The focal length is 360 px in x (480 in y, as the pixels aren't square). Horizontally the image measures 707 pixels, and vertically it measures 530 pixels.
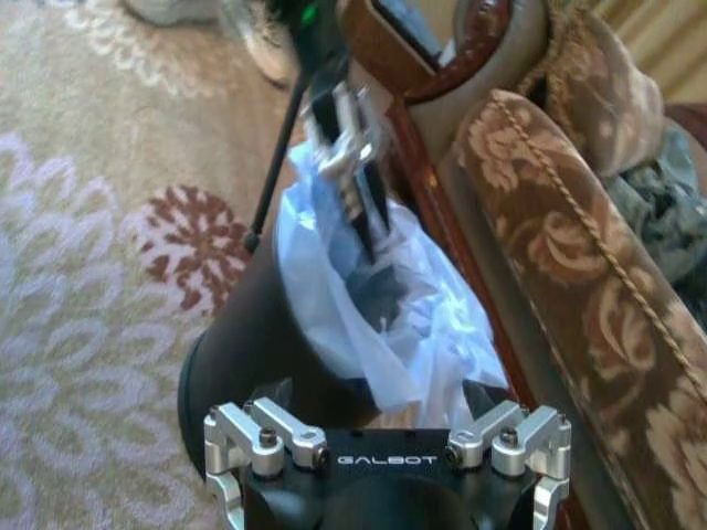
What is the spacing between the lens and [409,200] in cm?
122.5

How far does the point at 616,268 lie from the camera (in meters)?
0.688

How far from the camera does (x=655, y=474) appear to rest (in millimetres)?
595

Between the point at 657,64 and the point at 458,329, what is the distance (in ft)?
8.141

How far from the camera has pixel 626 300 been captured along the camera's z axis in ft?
2.189

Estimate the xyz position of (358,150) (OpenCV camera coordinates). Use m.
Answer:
(0.000, -0.078, 0.304)

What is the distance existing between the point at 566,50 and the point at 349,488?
1.083 metres

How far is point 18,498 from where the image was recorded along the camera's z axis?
35.3cm

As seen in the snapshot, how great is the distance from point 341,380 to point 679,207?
47.14 inches

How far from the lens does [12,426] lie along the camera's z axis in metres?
0.371

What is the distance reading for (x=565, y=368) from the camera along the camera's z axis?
708 millimetres

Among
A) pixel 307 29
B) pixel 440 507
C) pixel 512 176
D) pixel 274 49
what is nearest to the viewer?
pixel 440 507

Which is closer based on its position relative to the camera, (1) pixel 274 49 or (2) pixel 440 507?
(2) pixel 440 507

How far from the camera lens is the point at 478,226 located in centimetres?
96.2

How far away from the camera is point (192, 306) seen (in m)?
0.564

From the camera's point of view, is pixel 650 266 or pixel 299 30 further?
pixel 650 266

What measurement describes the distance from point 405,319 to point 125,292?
1.289 ft

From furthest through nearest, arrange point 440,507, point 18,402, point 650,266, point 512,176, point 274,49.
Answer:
point 274,49, point 512,176, point 650,266, point 18,402, point 440,507

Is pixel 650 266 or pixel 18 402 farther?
pixel 650 266

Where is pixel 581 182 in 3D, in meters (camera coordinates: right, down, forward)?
(0.486, -0.147, 0.777)

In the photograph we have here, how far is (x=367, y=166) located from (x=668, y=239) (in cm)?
112.6

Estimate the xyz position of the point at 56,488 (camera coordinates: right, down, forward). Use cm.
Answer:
(-31.5, 16.9, 37.3)

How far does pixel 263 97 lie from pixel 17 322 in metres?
0.720
